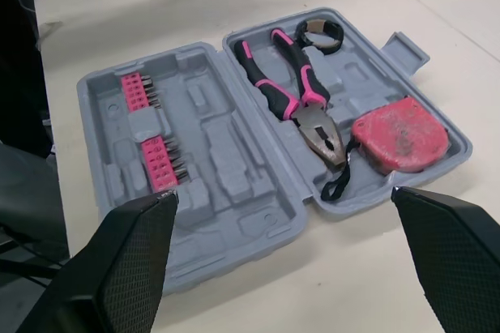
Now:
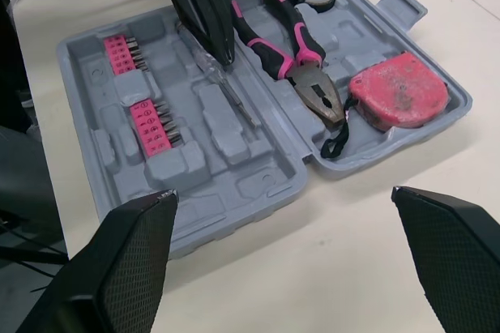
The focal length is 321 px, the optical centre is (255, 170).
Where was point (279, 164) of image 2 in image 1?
[281, 203]
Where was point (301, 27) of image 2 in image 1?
[308, 70]
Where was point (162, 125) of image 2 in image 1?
[170, 161]
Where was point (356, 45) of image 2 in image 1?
[360, 88]
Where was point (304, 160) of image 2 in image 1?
[304, 201]
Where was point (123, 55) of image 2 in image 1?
[138, 92]
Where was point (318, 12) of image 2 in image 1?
[325, 54]
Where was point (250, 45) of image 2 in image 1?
[257, 86]
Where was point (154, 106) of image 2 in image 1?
[164, 143]
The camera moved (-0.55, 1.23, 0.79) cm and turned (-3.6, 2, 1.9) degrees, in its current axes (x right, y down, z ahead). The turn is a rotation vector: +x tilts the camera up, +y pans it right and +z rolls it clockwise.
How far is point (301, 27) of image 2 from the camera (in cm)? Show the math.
In image 1: (308, 70)
Lens distortion: small
Without the rotation = (308, 70) rotated by (3.6, -2, -1.9) degrees = (294, 46)
Shift in y = 46 - 27 = 19 px
Pixels from centre = 46 - 170 = -124 px
Depth = (focal length · move down - pixels from centre · move ahead) / shift = (321 · 1.23 - (-124) · 0.79) / 19 = (394.83 - (-97.96)) / 19 = 492.79 / 19 = 25.9 cm
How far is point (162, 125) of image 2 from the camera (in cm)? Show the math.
In image 1: (170, 161)
Lens distortion: small
Without the rotation = (170, 161) rotated by (3.6, -2, -1.9) degrees = (157, 144)
Shift in y = 144 - 125 = 19 px
Pixels from centre = 144 - 170 = -26 px
Depth = (focal length · move down - pixels from centre · move ahead) / shift = (321 · 1.23 - (-26) · 0.79) / 19 = (394.83 - (-20.54)) / 19 = 415.37 / 19 = 21.9 cm
